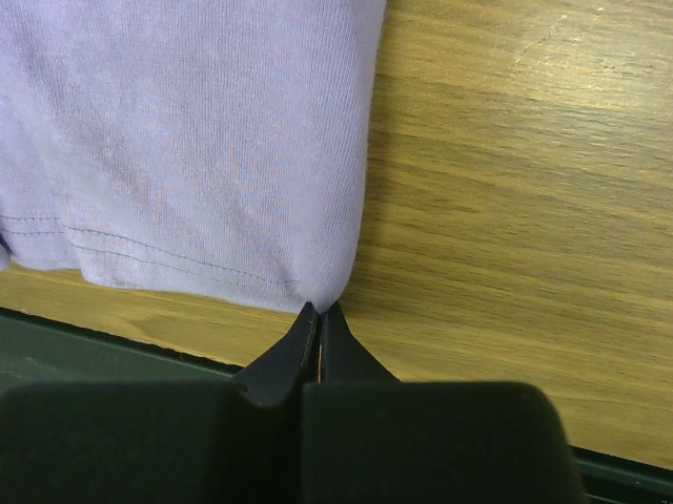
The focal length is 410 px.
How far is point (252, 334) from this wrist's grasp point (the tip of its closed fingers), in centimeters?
4.0

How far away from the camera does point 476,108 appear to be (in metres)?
0.092

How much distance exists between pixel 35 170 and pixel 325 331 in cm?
10.5

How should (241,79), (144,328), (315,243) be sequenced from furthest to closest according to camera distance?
(144,328) → (315,243) → (241,79)

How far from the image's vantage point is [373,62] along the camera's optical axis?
0.088 meters

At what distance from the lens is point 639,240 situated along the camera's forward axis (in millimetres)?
105

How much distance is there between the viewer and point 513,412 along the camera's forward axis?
32 millimetres

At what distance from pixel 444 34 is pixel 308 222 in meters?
0.058

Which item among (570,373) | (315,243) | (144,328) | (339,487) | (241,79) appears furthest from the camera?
(144,328)

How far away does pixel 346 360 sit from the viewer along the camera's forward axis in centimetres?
9.1

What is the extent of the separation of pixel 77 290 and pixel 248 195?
0.110 metres

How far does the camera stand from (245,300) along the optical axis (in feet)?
0.498

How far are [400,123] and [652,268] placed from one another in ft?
0.260

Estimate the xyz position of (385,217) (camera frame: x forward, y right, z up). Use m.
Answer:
(0.118, 0.013, 0.010)

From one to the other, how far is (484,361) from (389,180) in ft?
0.275

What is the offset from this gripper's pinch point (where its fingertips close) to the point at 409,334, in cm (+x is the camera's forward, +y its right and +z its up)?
(0.1, 3.2, -1.0)

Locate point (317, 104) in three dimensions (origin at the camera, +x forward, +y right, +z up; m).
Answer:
(0.093, -0.005, 0.034)

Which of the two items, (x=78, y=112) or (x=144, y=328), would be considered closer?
(x=78, y=112)

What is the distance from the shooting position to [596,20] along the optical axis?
3.01 inches

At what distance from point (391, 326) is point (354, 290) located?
0.069 feet

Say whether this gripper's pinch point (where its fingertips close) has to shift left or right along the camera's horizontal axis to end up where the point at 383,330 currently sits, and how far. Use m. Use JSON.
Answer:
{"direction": "right", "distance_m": 0.022}

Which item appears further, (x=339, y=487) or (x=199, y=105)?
(x=199, y=105)

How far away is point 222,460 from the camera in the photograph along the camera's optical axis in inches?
1.50

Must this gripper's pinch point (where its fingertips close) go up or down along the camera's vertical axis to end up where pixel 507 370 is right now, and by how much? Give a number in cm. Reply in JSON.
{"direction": "down", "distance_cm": 2.4}

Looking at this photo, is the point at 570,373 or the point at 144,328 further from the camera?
the point at 144,328

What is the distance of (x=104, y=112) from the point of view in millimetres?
110

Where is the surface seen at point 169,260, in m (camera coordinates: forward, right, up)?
(0.144, -0.059, -0.002)
